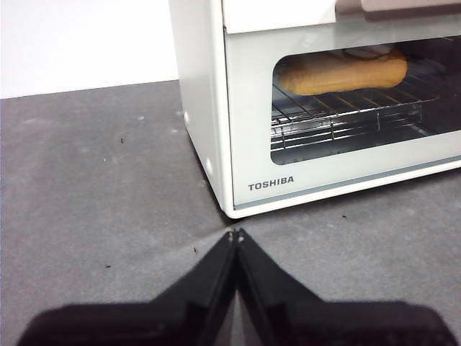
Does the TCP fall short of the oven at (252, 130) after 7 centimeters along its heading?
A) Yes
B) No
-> A) Yes
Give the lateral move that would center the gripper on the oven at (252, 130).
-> 1.1 centimeters right
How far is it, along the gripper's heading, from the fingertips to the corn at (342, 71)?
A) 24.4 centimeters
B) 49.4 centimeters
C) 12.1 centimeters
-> A) 24.4 centimeters
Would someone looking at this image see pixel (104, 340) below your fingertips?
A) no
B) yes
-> B) yes
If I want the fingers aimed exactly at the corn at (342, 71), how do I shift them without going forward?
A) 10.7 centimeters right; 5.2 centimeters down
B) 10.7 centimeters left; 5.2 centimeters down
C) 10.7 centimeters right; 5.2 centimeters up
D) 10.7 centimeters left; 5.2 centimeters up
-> C) 10.7 centimeters right; 5.2 centimeters up
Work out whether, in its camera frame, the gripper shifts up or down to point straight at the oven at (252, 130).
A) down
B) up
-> B) up
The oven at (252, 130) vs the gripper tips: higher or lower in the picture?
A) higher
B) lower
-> A) higher
